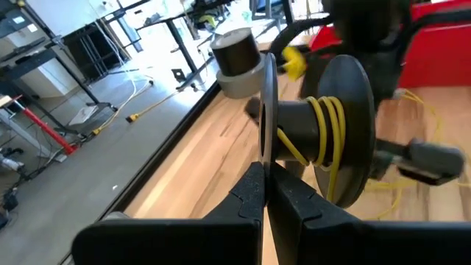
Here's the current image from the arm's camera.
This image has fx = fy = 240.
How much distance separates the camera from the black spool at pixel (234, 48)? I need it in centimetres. Estimated at 51.8 cm.
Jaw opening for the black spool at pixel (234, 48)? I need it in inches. Close to 3.9 in.
